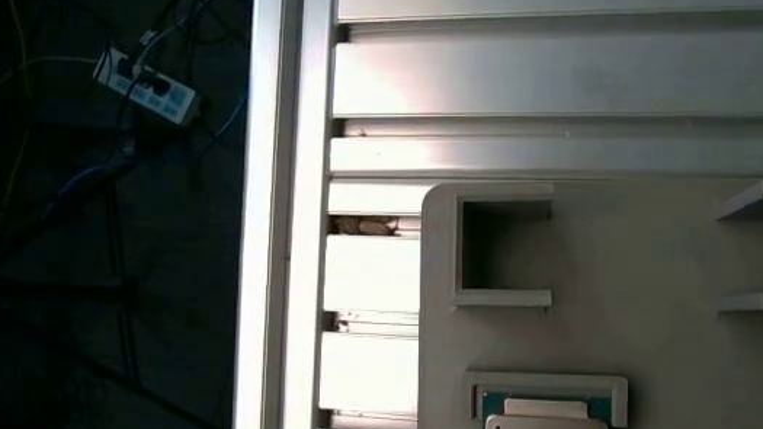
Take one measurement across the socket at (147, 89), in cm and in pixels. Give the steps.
True size ~ 8.0 cm
Edges: (139, 105), (156, 72)
Size in pixels = sqrt((156 - 139)**2 + (105 - 72)**2) = 37 px
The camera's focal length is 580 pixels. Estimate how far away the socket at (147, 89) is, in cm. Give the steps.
Distance = focal length * true size / size in pixels = 580 * 8.0 / 37 = 125.4 cm
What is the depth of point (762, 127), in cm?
20.6
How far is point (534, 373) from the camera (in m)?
0.211
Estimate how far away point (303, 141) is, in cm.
23.5
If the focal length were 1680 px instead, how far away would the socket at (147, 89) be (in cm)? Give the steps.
Distance = focal length * true size / size in pixels = 1680 * 8.0 / 37 = 363.2 cm
